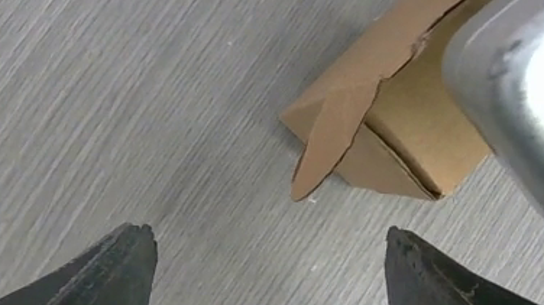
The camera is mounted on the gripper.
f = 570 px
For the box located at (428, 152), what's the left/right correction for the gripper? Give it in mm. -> right 52 mm
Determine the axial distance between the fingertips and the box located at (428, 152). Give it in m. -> 0.040 m
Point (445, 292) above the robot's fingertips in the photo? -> no
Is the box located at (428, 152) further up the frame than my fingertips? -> yes
